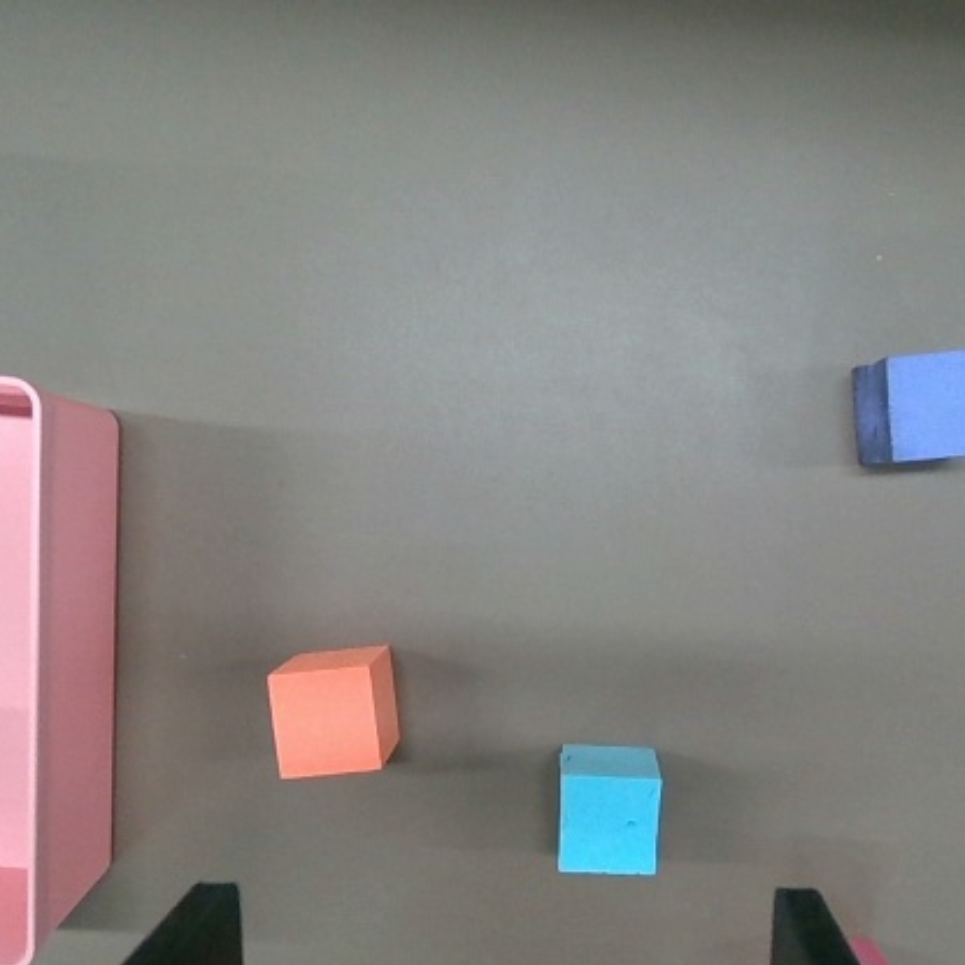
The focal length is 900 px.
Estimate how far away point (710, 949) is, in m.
0.596
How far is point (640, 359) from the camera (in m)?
0.556
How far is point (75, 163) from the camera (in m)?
0.542
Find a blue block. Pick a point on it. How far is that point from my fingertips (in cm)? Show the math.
Where the fingertips would meet: pixel (511, 909), depth ≈ 16.4 cm
Blue block: pixel (610, 780), depth ≈ 52.2 cm
Ahead = object depth - fingertip depth = 52.2 - 16.4 = 35.8 cm
Right of the fingertips ≈ 3.5 cm
Down from the fingertips ≈ 6.0 cm
Straight-line distance = √(ahead² + right² + down²) = √(35.8² + 3.5² + 6.0²) = 36.5 cm
